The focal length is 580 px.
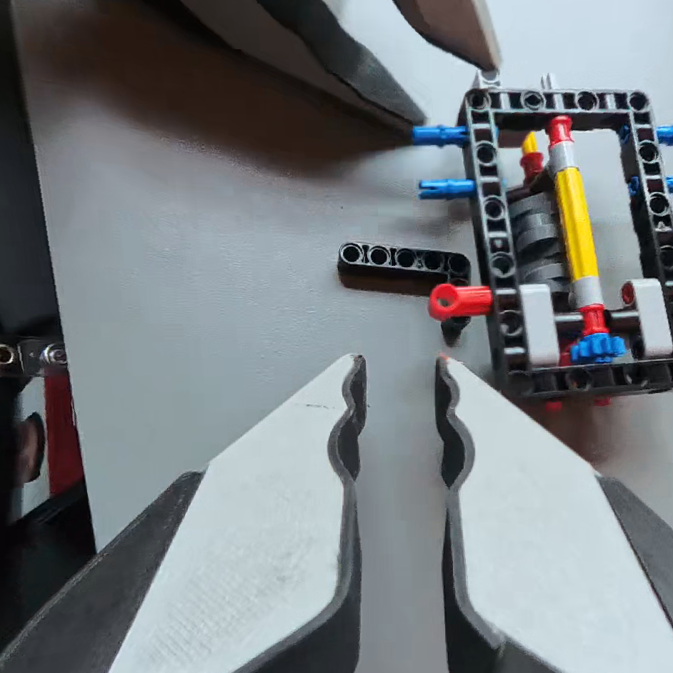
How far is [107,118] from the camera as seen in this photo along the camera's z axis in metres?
0.189

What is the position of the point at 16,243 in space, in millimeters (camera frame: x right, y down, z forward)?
(-141, -37, 289)

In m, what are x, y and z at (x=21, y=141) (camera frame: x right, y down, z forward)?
(-0.145, -0.086, 0.309)

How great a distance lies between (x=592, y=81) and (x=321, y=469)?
185 mm

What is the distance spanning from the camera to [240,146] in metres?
0.190

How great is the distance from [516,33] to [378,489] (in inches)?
6.51

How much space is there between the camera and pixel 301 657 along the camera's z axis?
6.4 centimetres

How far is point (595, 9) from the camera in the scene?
219 millimetres

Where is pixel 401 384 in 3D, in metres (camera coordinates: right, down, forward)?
(0.020, 0.016, 0.169)

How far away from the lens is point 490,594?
68 mm

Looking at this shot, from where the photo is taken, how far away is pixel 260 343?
17.0 centimetres

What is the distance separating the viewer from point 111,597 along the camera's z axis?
0.073 meters

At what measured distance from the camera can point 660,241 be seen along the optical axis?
6.23 inches

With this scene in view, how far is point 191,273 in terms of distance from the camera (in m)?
0.175
